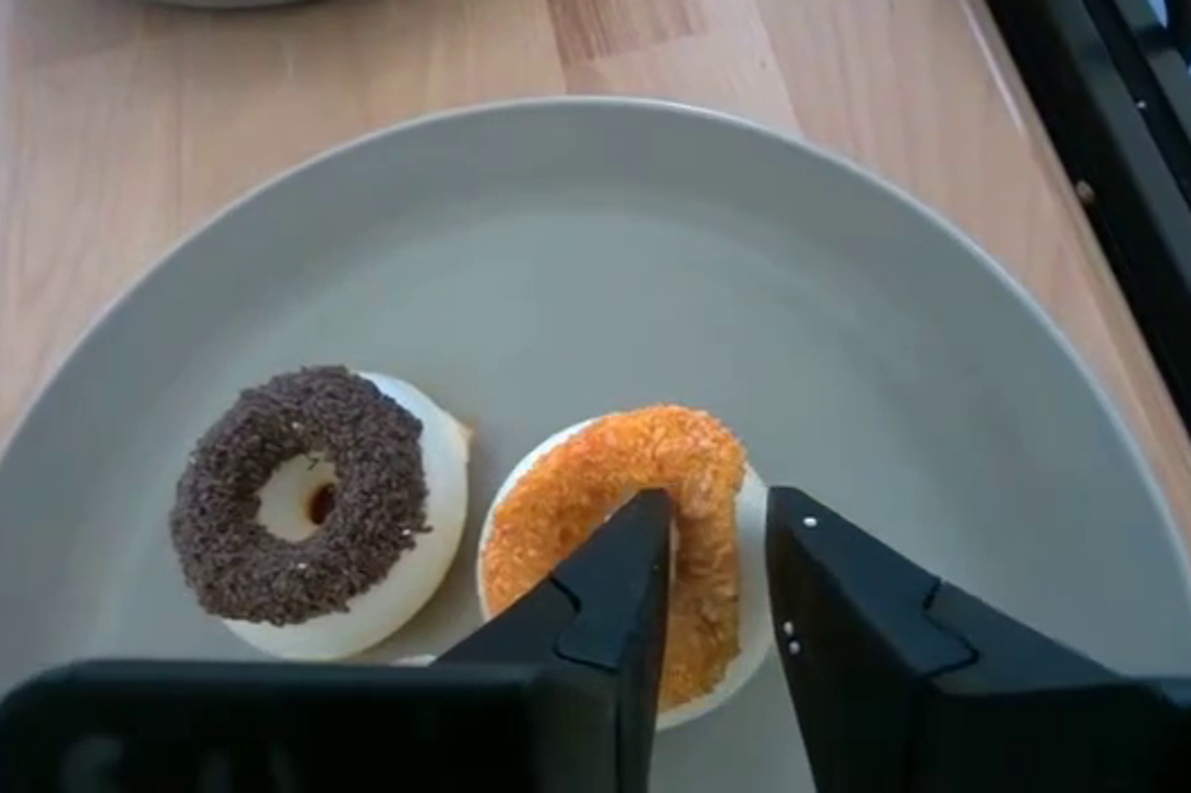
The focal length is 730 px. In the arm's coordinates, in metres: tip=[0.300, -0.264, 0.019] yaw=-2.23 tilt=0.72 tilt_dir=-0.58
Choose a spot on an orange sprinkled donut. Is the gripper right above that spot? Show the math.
Orange sprinkled donut: pixel (556, 497)
Going straight down, the gripper lands at: (695, 524)
Offset right in the picture ≈ -0.020 m
Offset up in the picture ≈ 0.002 m
Picture right, in the arm's axes = (cos(yaw), sin(yaw)) = (cos(-2.23), sin(-2.23)) = (-0.612, -0.790)
Picture up, in the arm's axes = (-sin(yaw), cos(yaw)) = (0.790, -0.612)
Move = offset right × picture right + offset up × picture up = -0.020 × (-0.612, -0.790) + 0.002 × (0.790, -0.612) = (0.014, 0.015) m
New position = tip + move = (0.300, -0.264) + (0.014, 0.015) = (0.314, -0.249) m
Distance to move = √(0.014² + 0.015²) = 0.021 m
Lined up (within 0.02 m)? 0.021 ≥ 0.02, so no
